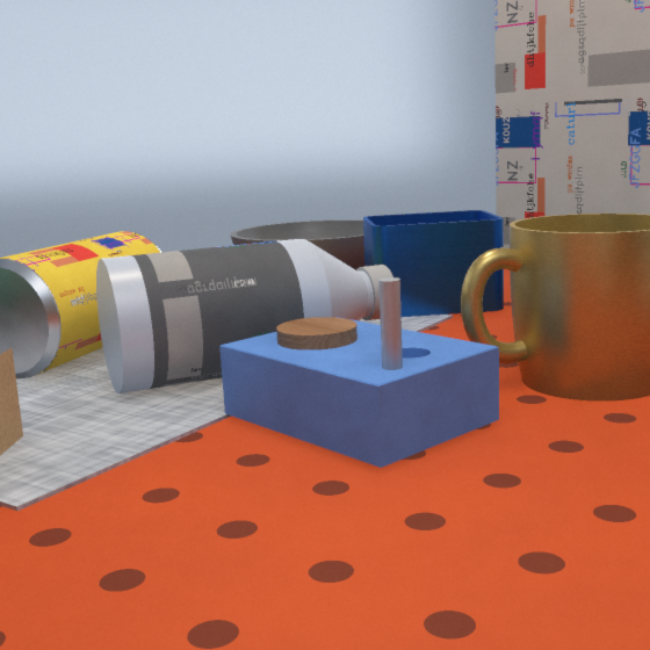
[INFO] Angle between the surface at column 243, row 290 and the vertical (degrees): 27
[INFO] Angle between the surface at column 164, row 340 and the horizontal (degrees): 85
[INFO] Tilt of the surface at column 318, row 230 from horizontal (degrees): 68
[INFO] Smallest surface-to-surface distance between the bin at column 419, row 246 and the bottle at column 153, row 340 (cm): 7.2
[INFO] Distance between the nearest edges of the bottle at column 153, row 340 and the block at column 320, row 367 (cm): 0.6
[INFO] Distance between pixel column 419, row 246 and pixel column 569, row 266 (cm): 19.7
